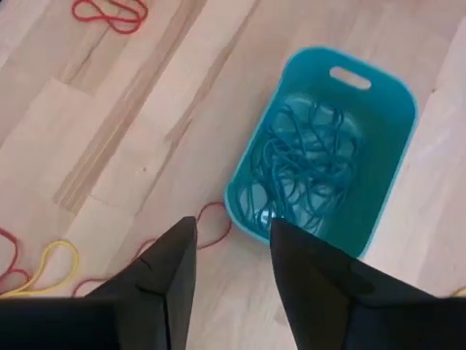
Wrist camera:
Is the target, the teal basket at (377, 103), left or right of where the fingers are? right
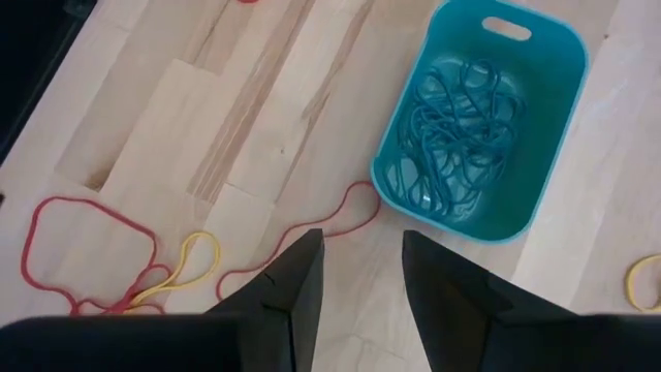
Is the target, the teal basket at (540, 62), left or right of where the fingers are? right
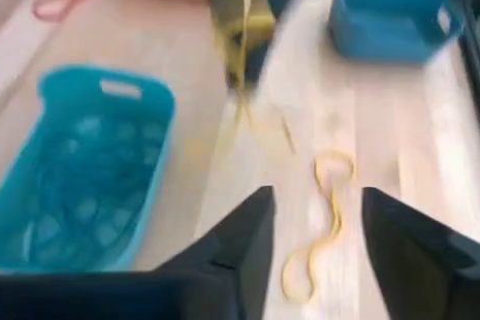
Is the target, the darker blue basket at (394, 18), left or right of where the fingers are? right
